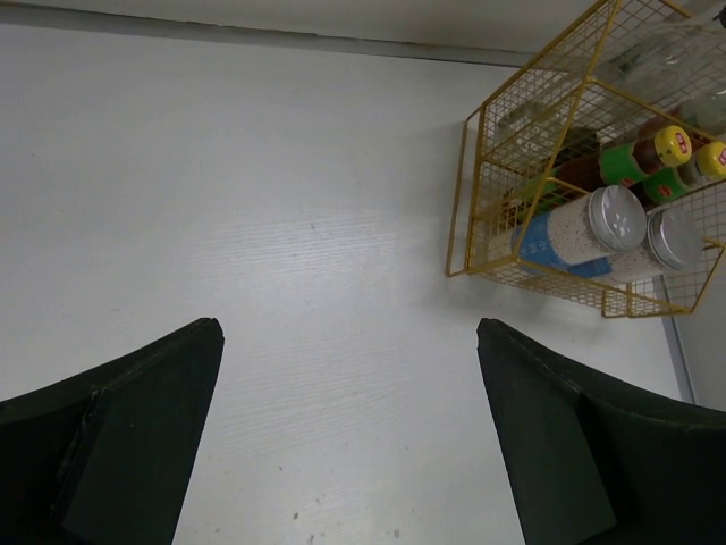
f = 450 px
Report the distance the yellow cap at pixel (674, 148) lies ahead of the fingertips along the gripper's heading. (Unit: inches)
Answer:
8.9
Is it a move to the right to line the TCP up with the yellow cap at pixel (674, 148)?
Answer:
yes
